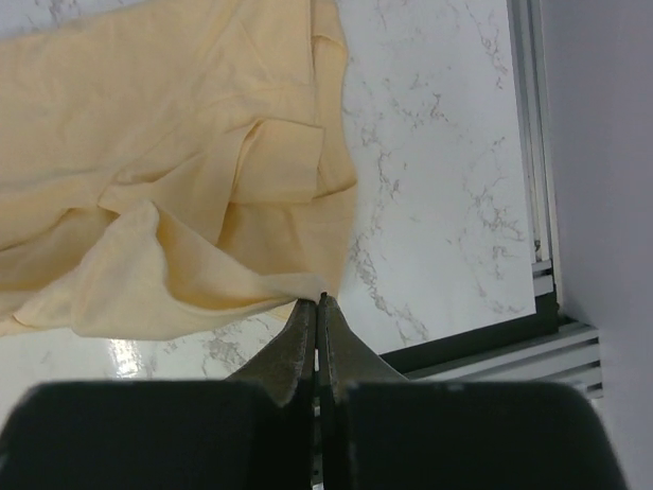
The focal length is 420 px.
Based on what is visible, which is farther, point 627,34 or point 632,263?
point 632,263

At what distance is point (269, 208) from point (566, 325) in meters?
0.40

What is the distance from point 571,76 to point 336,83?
0.26m

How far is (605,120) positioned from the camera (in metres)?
0.42

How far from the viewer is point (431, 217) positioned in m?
0.43

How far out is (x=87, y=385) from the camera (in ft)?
0.11

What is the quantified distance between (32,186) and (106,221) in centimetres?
6.8

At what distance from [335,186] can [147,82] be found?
19.1 centimetres

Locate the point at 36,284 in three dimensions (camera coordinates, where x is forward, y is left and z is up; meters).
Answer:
(0.346, 0.247, -0.034)

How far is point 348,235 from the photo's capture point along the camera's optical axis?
1.347ft

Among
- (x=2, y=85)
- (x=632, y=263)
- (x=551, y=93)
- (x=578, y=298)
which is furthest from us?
(x=578, y=298)

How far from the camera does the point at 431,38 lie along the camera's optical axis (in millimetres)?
407

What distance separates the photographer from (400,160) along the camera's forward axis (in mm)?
416

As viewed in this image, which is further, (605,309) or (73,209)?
(605,309)

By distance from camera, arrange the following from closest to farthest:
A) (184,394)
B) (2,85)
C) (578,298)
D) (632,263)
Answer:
(184,394) < (2,85) < (632,263) < (578,298)

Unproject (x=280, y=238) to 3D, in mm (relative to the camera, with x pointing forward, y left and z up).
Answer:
(395, 44, 7)

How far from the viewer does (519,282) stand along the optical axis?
46.3 cm

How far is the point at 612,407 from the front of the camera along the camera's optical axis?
498mm

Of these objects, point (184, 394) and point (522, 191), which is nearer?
point (184, 394)

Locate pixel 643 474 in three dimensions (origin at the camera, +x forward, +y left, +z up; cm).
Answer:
(47.8, -36.7, -26.5)

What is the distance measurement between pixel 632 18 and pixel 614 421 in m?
0.44

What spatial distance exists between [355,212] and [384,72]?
0.453ft

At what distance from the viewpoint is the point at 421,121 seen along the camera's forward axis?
41.5 centimetres
